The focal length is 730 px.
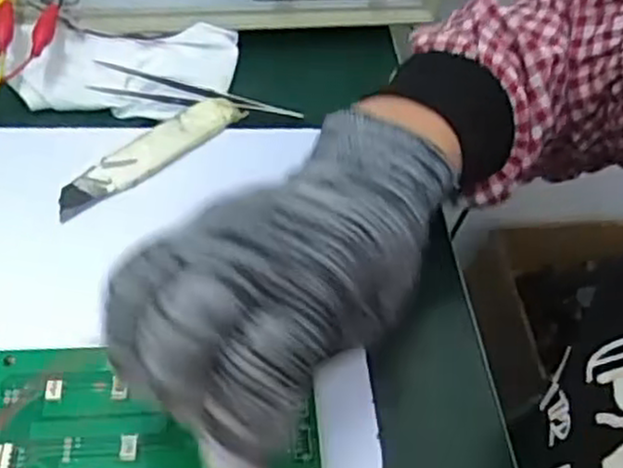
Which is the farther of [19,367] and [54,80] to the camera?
[54,80]

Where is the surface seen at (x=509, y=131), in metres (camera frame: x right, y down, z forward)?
(0.091, -0.047, 0.337)

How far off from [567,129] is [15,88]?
11.91 inches

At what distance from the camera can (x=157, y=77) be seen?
426mm

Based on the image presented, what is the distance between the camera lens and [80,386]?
0.308m

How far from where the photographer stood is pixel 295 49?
18.52 inches

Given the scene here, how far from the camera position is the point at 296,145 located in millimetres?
420

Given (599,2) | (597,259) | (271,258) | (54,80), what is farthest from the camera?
(597,259)

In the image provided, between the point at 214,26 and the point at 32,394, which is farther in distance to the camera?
the point at 214,26

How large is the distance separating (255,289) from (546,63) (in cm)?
19.8

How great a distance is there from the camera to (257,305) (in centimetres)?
21.5

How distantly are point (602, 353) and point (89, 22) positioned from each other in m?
0.341

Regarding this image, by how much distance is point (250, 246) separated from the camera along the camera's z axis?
222mm

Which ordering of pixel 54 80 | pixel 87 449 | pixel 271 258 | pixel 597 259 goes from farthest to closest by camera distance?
pixel 597 259
pixel 54 80
pixel 87 449
pixel 271 258

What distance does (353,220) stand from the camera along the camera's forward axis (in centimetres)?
23.3

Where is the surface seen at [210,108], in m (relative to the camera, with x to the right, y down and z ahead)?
(-0.055, -0.069, 0.402)

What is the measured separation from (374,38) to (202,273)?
0.298m

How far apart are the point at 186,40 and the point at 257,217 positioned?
10.02 inches

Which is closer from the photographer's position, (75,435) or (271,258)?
(271,258)

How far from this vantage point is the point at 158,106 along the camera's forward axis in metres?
0.424

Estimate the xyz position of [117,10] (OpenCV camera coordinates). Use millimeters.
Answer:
(-117, -134, 442)

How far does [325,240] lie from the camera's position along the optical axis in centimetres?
22.2
